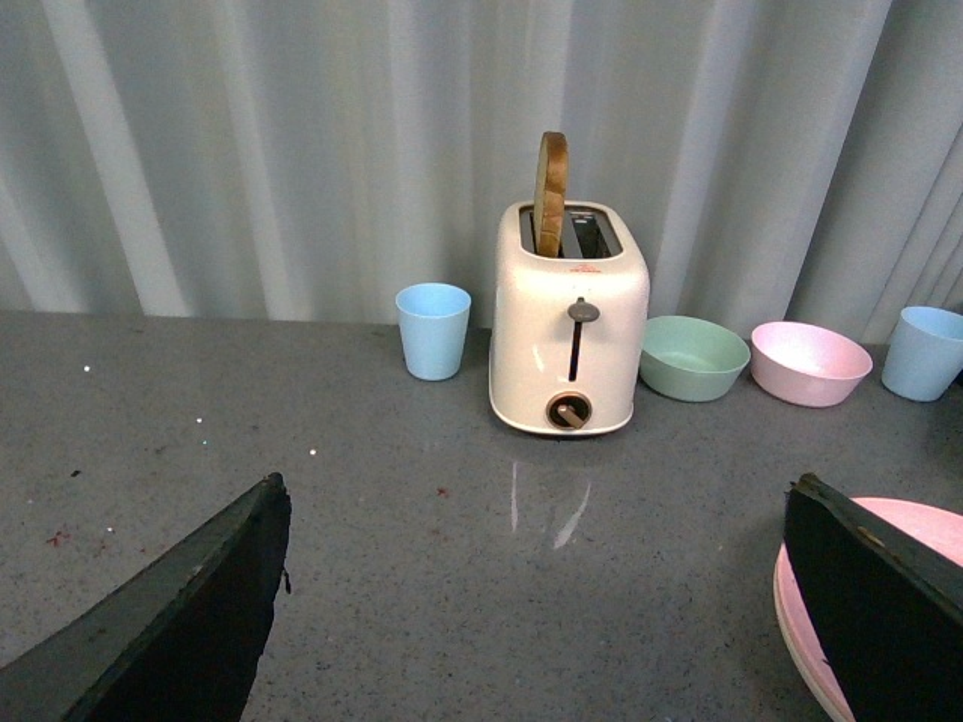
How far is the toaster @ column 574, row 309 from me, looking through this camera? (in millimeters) 472 mm
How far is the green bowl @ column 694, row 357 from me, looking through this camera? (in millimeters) 706 mm
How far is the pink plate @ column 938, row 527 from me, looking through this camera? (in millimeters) 449 mm
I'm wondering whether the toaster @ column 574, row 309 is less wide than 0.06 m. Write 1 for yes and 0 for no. 0
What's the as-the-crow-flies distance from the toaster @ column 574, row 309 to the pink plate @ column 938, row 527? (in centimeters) 32.0 cm
